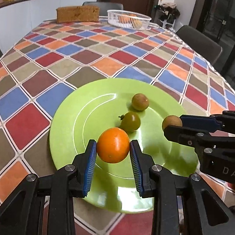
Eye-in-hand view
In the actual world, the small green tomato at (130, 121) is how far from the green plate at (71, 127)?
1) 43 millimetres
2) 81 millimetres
2
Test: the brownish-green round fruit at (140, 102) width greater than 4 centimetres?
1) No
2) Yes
1
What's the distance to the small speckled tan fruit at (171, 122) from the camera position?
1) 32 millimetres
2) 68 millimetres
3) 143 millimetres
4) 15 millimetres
3
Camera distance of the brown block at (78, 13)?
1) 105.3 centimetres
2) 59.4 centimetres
2
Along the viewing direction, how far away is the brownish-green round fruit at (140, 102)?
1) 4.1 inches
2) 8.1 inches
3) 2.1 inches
2
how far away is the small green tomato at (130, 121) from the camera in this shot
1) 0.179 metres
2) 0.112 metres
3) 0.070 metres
1
